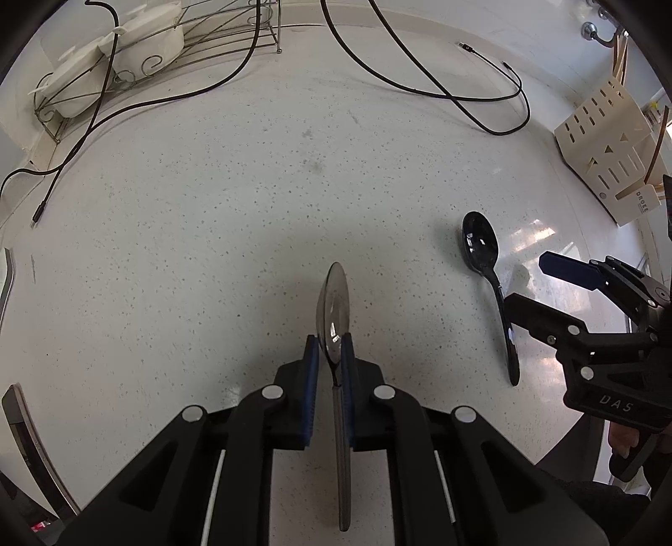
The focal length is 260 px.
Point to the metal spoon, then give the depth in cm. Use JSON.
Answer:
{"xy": [334, 307], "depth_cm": 13.0}

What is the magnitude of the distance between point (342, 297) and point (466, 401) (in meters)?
0.107

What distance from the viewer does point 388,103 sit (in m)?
0.186

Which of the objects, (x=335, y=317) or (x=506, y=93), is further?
(x=506, y=93)

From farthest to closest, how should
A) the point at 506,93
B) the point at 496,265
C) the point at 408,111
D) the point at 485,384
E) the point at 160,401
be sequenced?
the point at 506,93
the point at 408,111
the point at 496,265
the point at 485,384
the point at 160,401

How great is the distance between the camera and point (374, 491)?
0.390 feet

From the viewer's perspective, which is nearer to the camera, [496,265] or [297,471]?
[297,471]

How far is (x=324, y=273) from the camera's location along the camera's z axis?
5.72 inches

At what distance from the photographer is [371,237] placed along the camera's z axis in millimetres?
154

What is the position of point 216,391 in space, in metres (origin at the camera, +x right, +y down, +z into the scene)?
(-0.064, 0.061, 0.123)

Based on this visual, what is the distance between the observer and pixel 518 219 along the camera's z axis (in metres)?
0.176

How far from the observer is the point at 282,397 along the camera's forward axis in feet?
0.241

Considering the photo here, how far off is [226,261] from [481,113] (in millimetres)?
297

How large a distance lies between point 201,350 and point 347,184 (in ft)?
0.443

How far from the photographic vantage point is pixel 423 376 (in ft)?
0.455

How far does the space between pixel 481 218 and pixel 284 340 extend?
14.9 centimetres

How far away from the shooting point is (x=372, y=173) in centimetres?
16.5

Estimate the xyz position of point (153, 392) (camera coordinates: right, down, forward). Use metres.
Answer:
(-0.107, 0.066, 0.117)
